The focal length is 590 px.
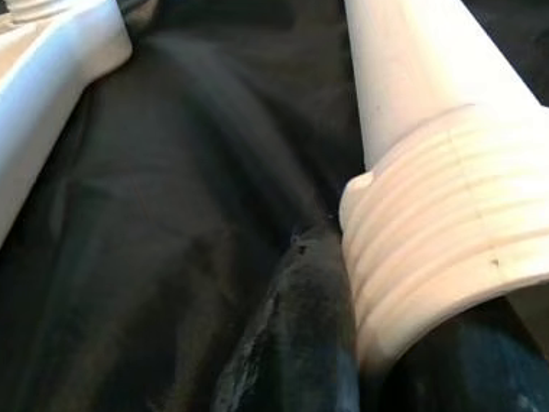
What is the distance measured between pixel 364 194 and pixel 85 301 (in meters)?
0.088

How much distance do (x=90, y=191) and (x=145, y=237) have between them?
0.038 metres

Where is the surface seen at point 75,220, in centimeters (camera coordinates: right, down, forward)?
(-5.8, 0.4, 17.6)

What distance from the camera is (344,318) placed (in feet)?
0.209

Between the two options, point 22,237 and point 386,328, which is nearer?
point 386,328

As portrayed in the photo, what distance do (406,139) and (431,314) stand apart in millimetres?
30

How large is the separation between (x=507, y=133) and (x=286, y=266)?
3.2 cm

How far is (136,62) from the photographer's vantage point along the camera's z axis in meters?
0.281

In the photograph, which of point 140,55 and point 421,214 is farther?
point 140,55

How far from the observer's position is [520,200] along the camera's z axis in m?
0.061

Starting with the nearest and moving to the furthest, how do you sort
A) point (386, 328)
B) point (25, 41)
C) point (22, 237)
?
1. point (386, 328)
2. point (22, 237)
3. point (25, 41)

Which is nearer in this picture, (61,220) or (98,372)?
(98,372)

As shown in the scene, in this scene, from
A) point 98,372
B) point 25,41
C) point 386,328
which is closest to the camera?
point 386,328

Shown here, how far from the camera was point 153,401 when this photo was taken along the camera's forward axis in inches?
4.55

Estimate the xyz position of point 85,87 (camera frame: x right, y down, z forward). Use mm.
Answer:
(-85, -54, 269)

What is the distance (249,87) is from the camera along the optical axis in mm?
219

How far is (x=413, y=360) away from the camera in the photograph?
6.1cm

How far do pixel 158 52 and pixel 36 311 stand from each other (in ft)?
0.539

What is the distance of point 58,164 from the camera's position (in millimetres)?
210

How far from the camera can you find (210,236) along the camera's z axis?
0.153 m

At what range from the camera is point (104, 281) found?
5.75 inches

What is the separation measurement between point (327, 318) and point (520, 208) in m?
0.024

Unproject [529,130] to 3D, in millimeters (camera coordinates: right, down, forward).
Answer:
(32, -9, 71)
